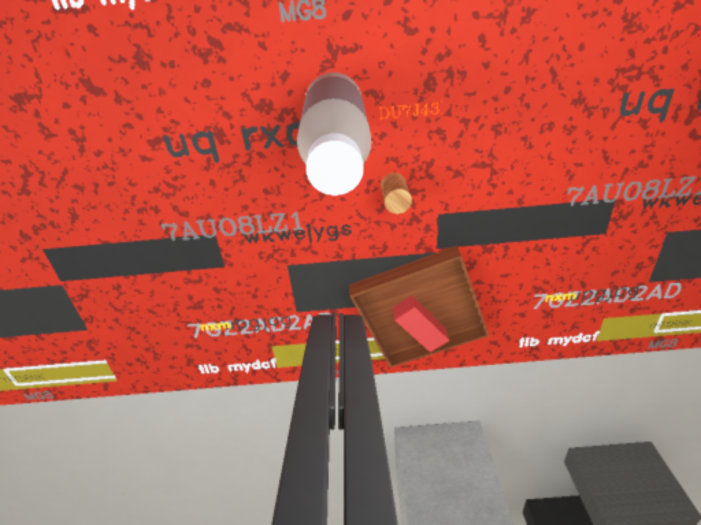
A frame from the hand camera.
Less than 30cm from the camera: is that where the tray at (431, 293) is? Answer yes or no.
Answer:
no
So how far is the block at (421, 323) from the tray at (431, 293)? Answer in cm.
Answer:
approximately 3.3cm
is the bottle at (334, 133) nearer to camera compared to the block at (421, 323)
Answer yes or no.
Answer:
yes
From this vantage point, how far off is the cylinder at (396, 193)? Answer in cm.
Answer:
approximately 35.2cm
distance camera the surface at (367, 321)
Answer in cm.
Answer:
approximately 45.3cm
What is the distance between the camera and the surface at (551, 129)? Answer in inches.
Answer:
approximately 14.3in
